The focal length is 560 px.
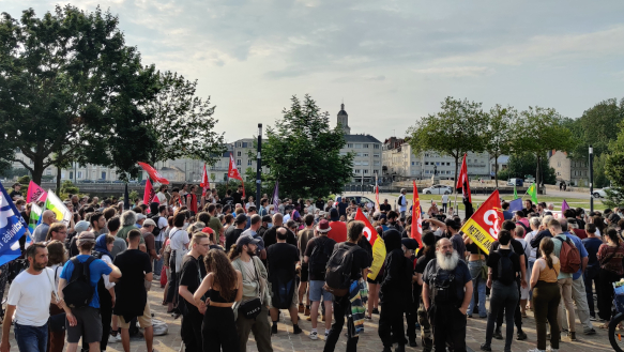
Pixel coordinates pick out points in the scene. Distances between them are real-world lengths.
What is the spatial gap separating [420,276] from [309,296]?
7.01 ft

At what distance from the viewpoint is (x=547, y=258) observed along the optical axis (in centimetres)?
823

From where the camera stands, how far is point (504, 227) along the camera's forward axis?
9.65 metres

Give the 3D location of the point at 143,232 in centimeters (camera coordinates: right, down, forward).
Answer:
(-297, 101, 987)

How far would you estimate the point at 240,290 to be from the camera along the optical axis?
6.00m

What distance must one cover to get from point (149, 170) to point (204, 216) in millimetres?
14354

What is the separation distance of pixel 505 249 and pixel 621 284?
179 centimetres

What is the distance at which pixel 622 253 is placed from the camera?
393 inches

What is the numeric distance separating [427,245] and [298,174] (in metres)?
20.8

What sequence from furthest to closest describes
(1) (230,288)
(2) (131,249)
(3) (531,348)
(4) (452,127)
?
1. (4) (452,127)
2. (3) (531,348)
3. (2) (131,249)
4. (1) (230,288)

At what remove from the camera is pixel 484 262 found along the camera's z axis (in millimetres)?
10405

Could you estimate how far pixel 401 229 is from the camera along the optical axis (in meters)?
14.0

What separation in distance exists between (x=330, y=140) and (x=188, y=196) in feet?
34.0

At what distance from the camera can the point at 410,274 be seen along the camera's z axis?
806 centimetres

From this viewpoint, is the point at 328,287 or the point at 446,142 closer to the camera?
the point at 328,287

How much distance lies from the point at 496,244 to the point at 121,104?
92.5 feet

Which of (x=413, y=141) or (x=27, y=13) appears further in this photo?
(x=413, y=141)

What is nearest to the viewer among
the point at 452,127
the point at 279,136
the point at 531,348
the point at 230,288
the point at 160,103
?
the point at 230,288

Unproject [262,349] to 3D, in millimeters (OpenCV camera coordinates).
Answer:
(-618, 2177, 6936)

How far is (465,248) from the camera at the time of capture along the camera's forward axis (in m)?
10.2

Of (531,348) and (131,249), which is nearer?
(131,249)

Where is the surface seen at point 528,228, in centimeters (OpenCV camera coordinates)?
(495, 120, 1265)

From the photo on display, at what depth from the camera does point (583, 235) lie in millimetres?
11887
